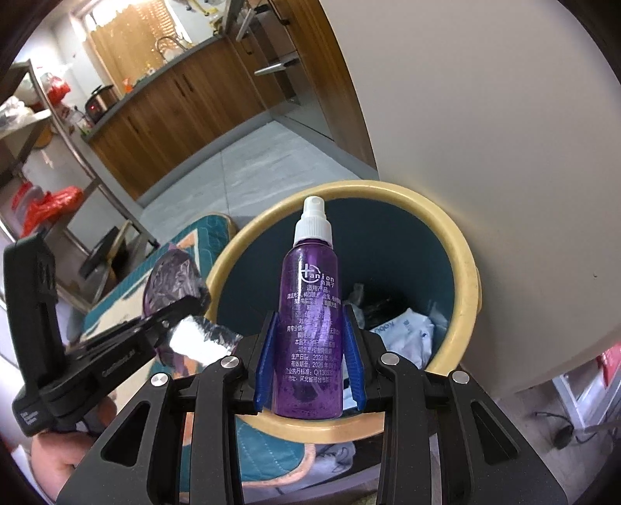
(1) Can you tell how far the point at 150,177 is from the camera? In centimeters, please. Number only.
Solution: 139.8
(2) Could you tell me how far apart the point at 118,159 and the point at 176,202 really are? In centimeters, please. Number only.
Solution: 69.2
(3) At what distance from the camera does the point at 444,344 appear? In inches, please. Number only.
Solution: 5.1
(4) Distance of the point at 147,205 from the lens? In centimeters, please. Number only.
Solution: 150.8
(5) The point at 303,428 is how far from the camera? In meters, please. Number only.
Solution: 0.127
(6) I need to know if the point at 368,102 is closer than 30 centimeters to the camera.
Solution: yes
